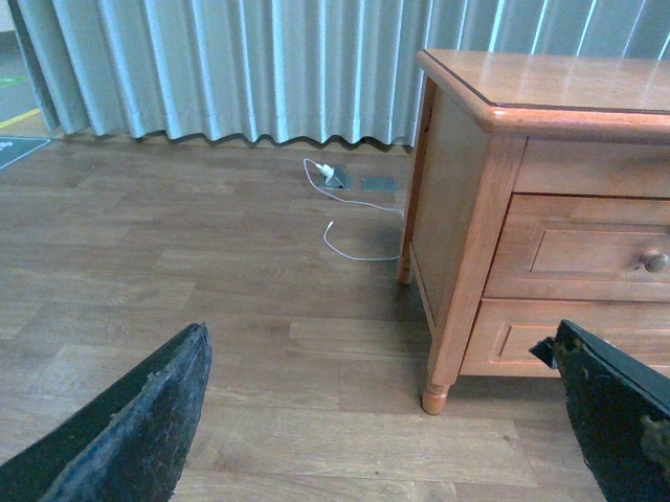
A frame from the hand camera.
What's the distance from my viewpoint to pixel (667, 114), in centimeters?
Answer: It's 39.5cm away.
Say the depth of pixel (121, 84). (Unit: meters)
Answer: Roughly 1.618m from the viewpoint.
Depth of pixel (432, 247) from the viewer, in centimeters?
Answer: Roughly 69.4cm.
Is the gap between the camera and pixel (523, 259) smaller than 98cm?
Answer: Yes.
